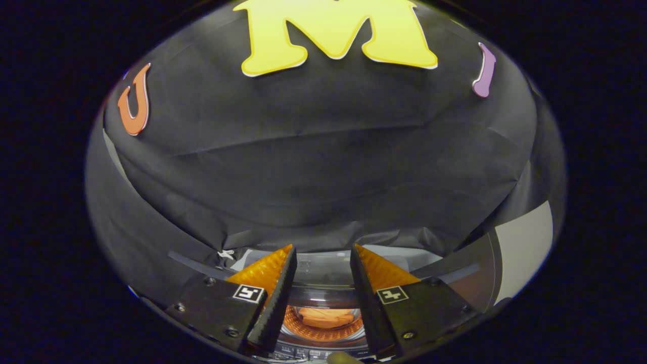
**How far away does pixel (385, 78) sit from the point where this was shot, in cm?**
23 centimeters, roughly.

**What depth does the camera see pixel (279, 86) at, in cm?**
Maybe 23 centimeters.

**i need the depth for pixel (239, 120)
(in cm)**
Roughly 26 centimeters from the viewpoint.

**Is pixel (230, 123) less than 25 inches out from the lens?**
yep

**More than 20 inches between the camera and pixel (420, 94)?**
nope

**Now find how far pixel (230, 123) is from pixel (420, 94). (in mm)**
That's roughly 395 millimeters.

